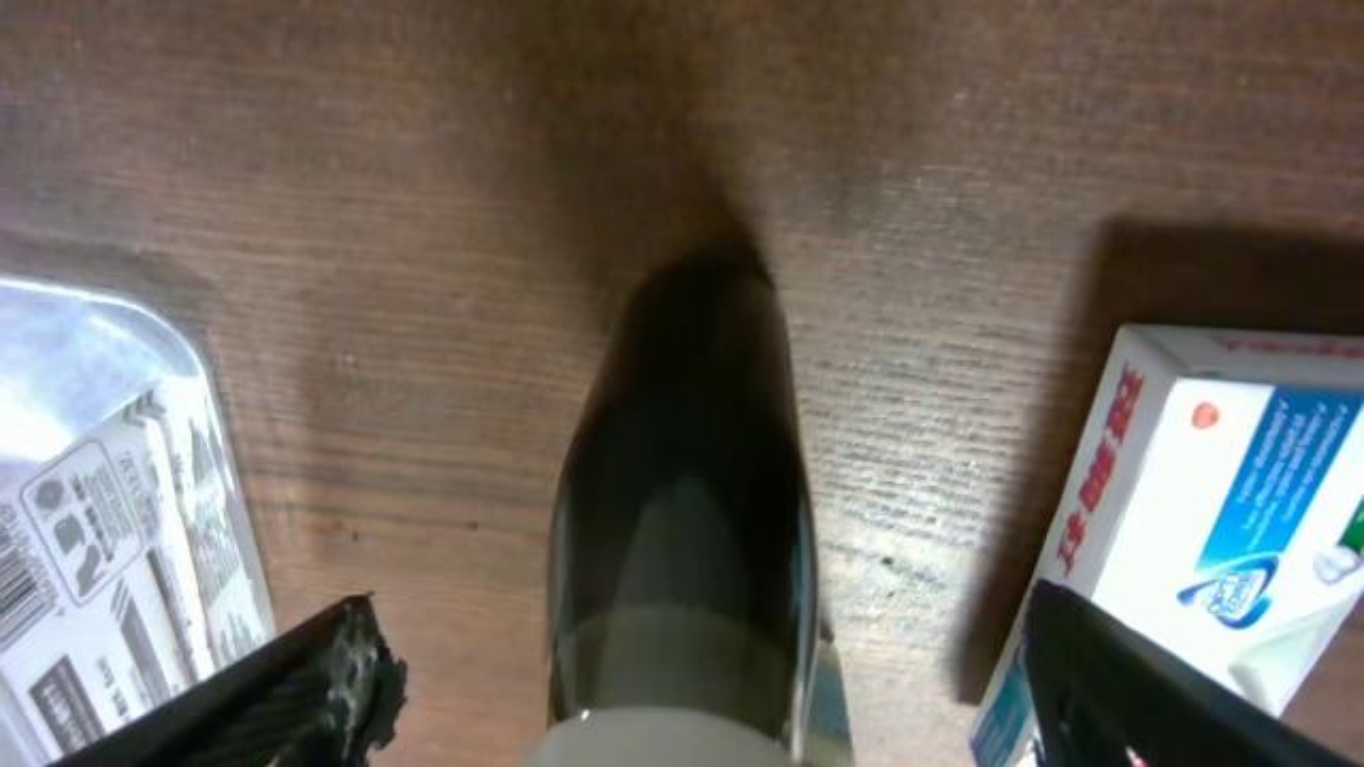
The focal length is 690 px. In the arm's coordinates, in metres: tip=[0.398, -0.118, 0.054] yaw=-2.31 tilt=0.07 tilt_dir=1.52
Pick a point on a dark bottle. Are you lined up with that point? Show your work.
Dark bottle: at (687, 512)
Spot straight below the gripper: (694, 407)
Error right in the picture ≈ 0.001 m
Error up in the picture ≈ 0.024 m, ignoring height (the point only appears below the landing spot because of the viewpoint)
Picture right, in the arm's axes = (cos(yaw), sin(yaw)) = (cos(-2.31), sin(-2.31)) = (-0.674, -0.739)
Picture up, in the arm's axes = (-sin(yaw), cos(yaw)) = (0.739, -0.674)
Move = error right * picture right + error up * picture up = 0.001 * (-0.674, -0.739) + 0.024 * (0.739, -0.674) = (0.017, -0.017) m
New position = tip + move = (0.398, -0.118) + (0.017, -0.017) = (0.415, -0.135) m
Distance to move = sqrt(0.017^2 + (-0.017)^2) = 0.024 m
Lined up (within 0.02 m)? 0.024 >= 0.02, so no
